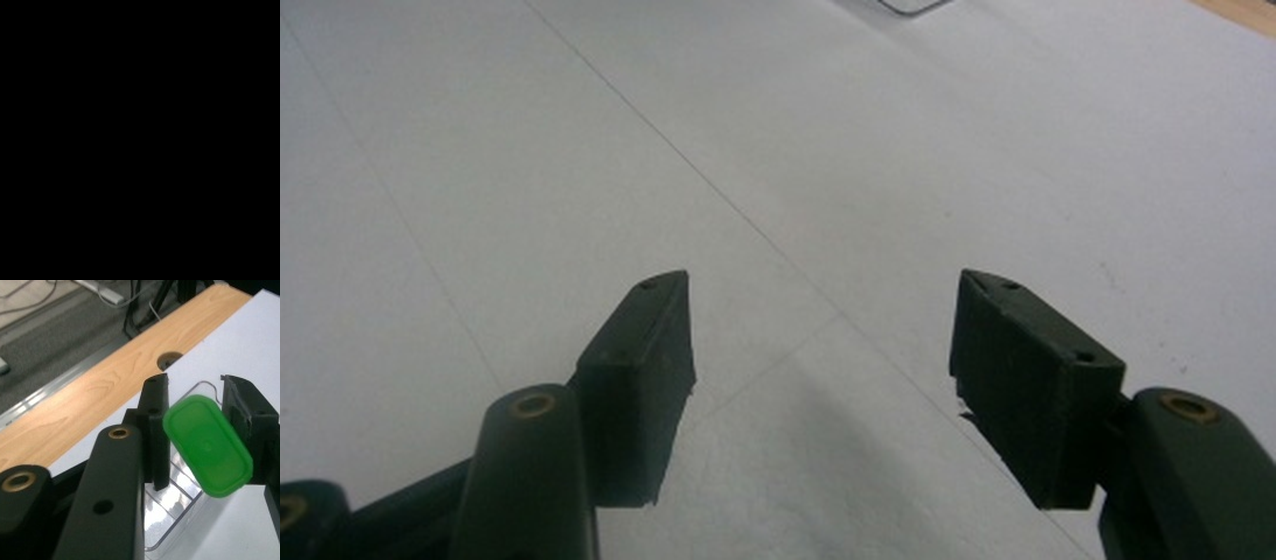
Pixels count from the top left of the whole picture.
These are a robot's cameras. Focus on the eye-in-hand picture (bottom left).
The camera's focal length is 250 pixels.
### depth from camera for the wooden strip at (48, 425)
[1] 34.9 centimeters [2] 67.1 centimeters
1

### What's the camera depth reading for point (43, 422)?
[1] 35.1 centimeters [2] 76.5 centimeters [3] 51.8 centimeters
1

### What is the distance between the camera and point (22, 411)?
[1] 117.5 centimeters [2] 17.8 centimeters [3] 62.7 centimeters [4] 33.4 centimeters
1

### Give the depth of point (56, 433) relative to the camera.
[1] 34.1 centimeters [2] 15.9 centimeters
1

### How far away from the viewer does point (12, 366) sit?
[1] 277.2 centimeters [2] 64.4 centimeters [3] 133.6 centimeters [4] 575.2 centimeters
3

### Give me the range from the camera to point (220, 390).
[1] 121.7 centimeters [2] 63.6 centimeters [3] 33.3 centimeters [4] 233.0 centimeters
3

